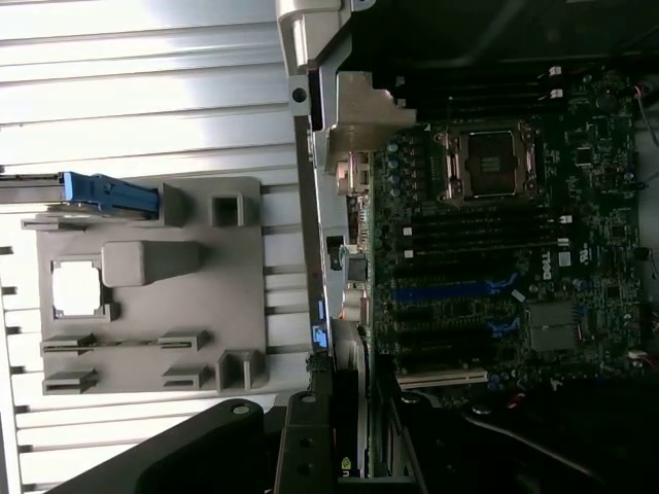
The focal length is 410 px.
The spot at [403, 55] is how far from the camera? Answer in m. about 0.351 m
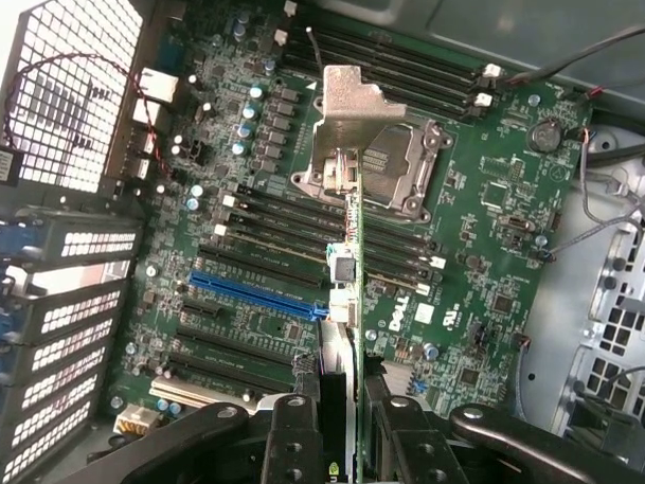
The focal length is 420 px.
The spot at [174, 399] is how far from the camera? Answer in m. about 0.287 m
